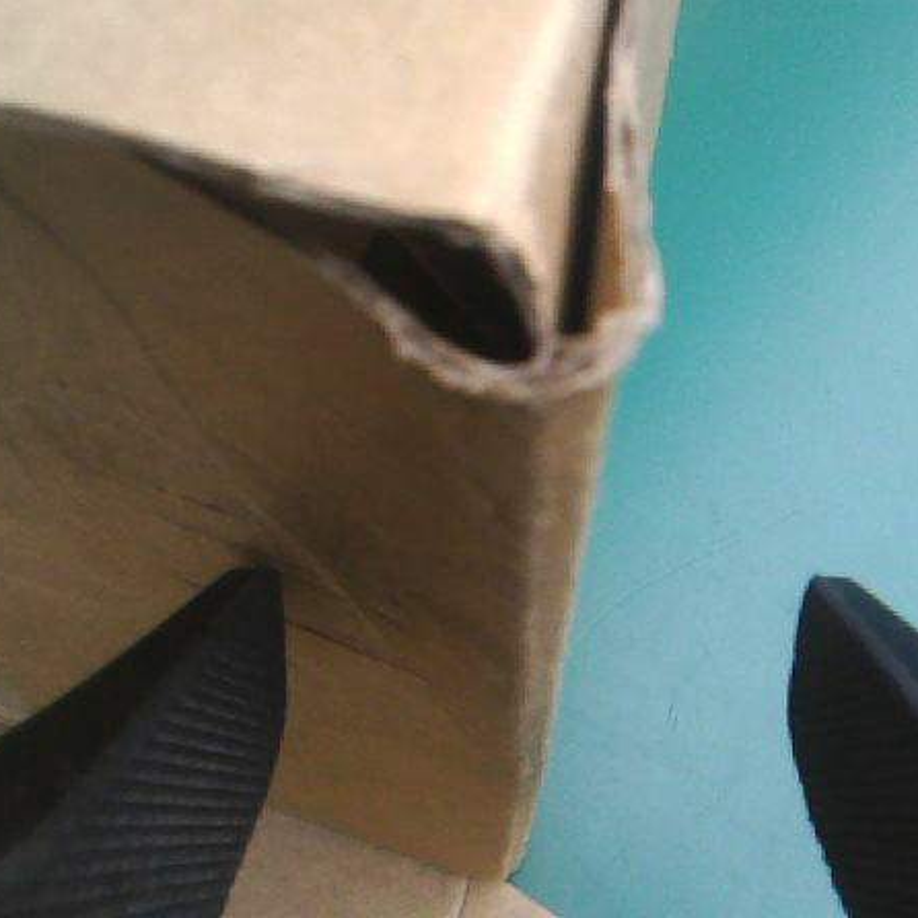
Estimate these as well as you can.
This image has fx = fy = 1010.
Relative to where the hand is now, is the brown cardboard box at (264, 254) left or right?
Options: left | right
left
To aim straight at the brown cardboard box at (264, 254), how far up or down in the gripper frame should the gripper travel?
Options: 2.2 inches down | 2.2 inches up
2.2 inches up
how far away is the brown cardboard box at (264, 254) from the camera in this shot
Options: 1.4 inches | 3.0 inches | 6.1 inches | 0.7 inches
3.0 inches
